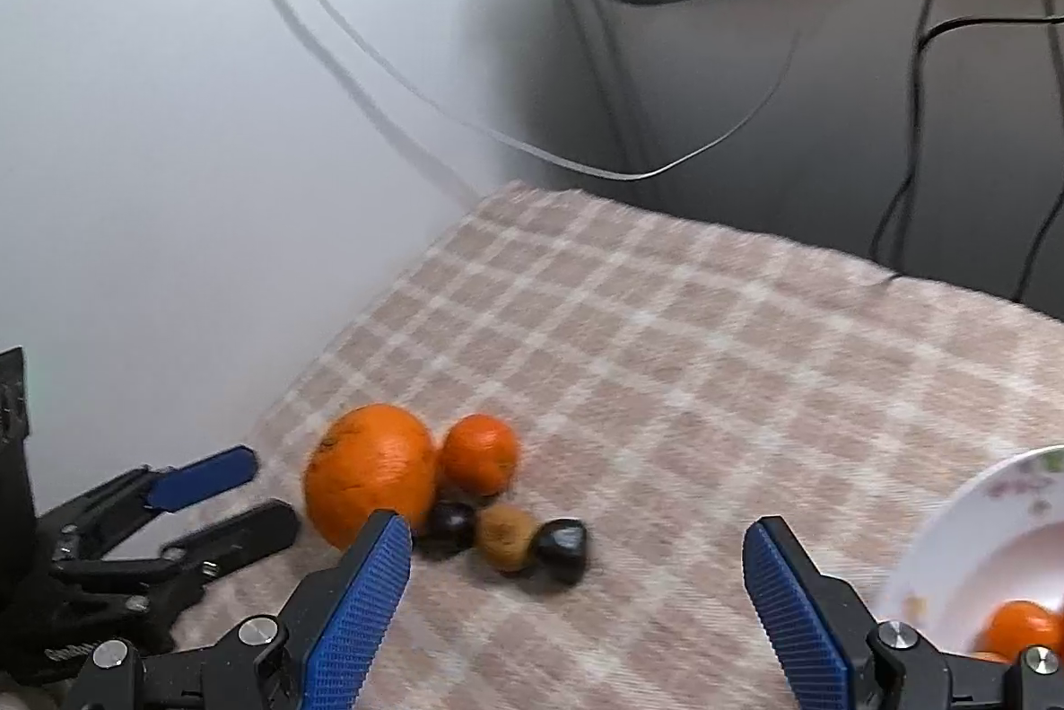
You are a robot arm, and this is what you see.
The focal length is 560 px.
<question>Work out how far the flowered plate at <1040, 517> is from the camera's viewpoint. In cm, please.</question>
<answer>14.1cm</answer>
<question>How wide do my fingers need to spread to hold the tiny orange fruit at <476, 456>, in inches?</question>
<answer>1.4in</answer>
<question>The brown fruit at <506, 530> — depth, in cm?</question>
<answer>22.2cm</answer>
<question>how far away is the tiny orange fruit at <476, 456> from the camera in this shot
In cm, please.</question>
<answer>24.2cm</answer>
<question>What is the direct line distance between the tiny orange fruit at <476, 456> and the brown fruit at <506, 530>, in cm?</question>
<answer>3.8cm</answer>
